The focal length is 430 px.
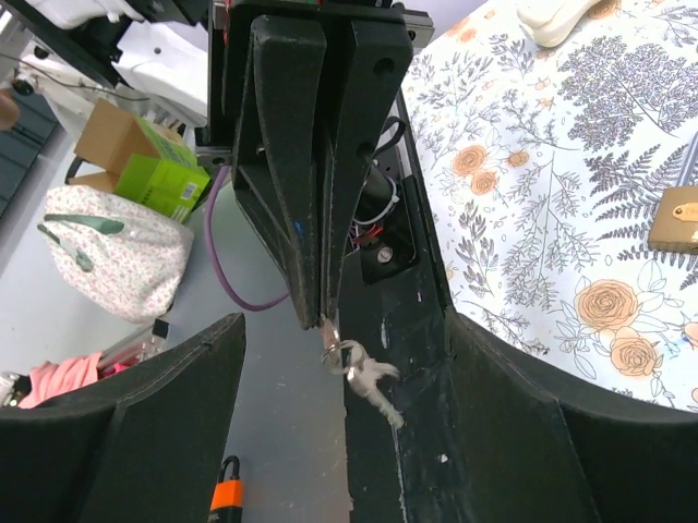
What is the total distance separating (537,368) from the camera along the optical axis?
0.095m

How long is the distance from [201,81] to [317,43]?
32.2 cm

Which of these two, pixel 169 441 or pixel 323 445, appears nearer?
pixel 169 441

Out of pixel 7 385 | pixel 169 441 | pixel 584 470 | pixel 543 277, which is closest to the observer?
pixel 584 470

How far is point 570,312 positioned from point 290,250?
241 mm

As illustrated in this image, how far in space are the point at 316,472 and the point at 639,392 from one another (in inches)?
10.98

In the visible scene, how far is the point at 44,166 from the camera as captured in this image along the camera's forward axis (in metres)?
2.215

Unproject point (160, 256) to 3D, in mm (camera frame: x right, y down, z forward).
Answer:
(-335, -17, 758)

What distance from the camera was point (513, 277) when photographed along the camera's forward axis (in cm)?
36.5

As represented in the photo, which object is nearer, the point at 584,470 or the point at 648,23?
the point at 584,470

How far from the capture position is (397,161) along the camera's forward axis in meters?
0.532

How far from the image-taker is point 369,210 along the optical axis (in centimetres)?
48.3

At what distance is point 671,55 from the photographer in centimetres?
36.4

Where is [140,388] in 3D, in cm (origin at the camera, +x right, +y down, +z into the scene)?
(-4.0, 2.3, 8.1)

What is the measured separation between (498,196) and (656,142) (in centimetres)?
12.9

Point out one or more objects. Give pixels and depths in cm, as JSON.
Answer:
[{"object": "brass padlock", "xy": [677, 218], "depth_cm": 28.8}]

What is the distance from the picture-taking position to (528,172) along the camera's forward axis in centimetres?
40.4

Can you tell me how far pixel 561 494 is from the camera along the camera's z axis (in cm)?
6.9
